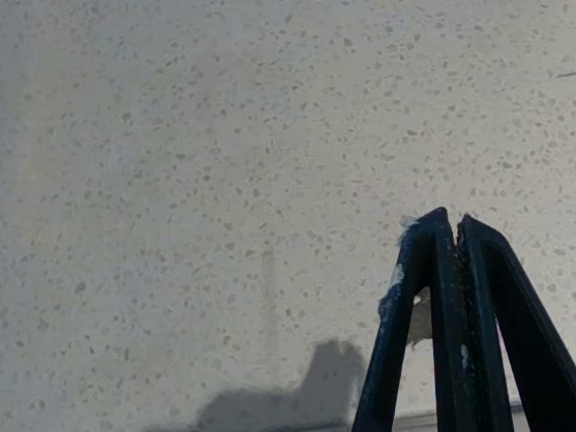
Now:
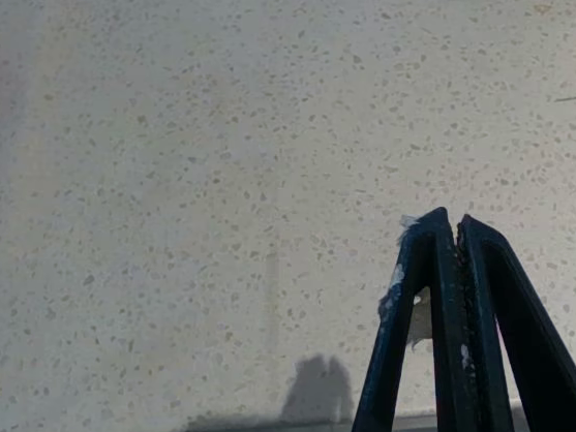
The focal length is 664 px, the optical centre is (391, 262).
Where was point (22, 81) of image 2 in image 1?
[1, 82]
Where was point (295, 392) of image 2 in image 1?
[297, 395]
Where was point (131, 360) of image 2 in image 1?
[128, 368]
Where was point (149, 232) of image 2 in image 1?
[139, 234]
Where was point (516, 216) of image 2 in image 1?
[520, 201]
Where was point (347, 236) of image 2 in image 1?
[345, 229]
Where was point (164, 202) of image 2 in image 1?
[154, 202]
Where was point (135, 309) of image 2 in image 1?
[129, 316]
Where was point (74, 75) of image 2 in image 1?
[55, 74]
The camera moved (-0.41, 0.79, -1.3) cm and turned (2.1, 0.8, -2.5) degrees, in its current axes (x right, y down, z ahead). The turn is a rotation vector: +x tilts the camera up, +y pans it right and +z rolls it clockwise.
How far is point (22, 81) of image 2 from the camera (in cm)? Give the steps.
Same point in image 1: (1, 82)
Lens distortion: small
Without the rotation = (1, 82) rotated by (-2.1, -0.8, 2.5) degrees = (0, 90)
Shift in x = 0 - 22 = -22 px
Pixels from centre = 0 - 391 = -391 px
Depth = (focal length * move right - pixels from centre * move ahead) / shift = (664 * (-0.41) - (-391) * (-1.3)) / (-22) = (-272.24 - 508.3) / (-22) = -780.54 / (-22) = 35.5 cm
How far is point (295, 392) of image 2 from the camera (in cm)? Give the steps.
Same point in image 1: (297, 395)
Lens distortion: small
Without the rotation = (297, 395) rotated by (-2.1, -0.8, 2.5) degrees = (280, 416)
Shift in y = 416 - 392 = 24 px
Pixels from centre = 416 - 262 = 154 px
Depth = (focal length * move down - pixels from centre * move ahead) / shift = (664 * 0.79 - 154 * (-1.3)) / 24 = (524.56 - (-200.2)) / 24 = 724.76 / 24 = 30.2 cm
